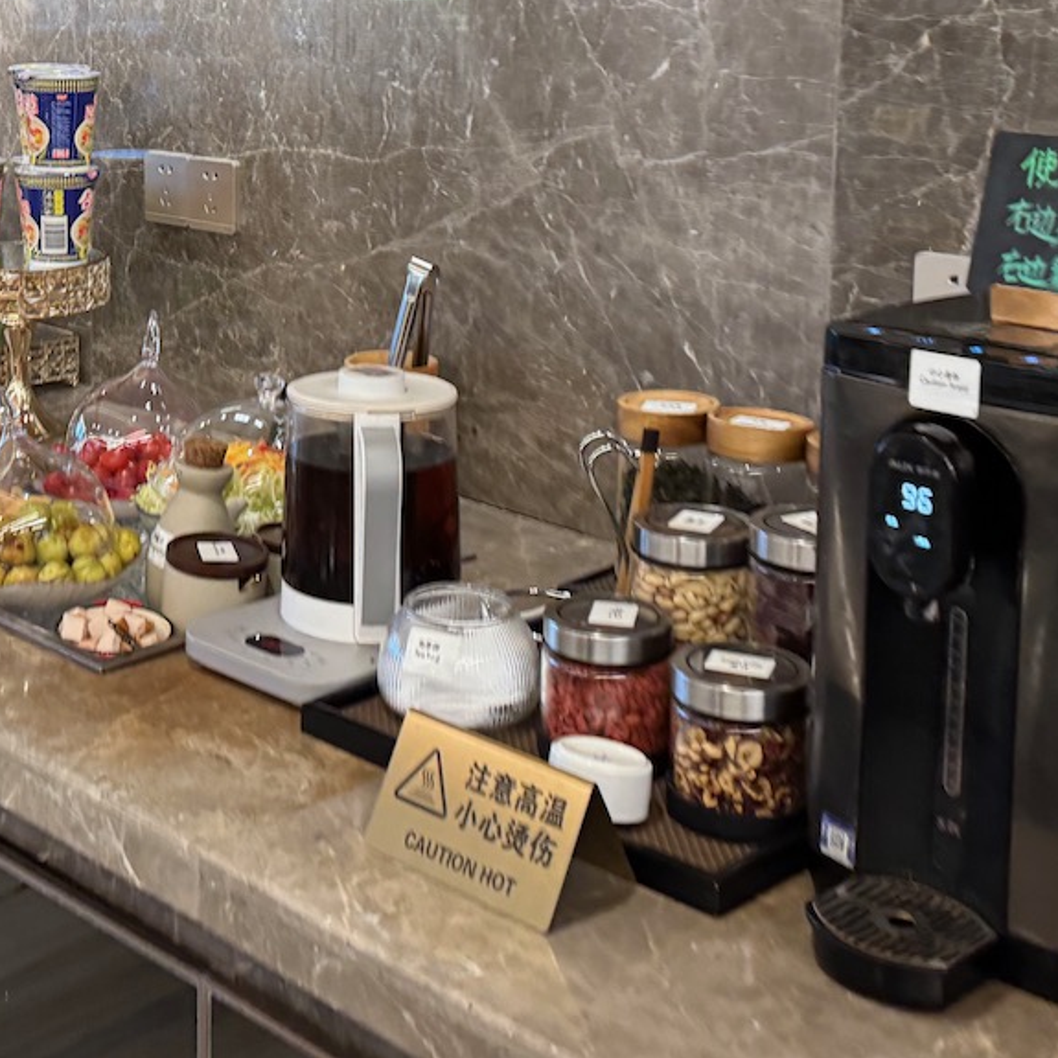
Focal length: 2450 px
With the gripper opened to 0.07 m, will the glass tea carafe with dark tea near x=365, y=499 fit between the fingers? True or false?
false
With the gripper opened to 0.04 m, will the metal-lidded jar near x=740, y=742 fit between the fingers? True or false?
false
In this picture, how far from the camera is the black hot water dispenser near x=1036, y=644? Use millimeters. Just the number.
1156
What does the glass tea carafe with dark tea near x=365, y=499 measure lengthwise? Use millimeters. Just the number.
180
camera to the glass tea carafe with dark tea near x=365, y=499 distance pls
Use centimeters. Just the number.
155.8
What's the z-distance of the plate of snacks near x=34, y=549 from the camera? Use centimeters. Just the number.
171.9
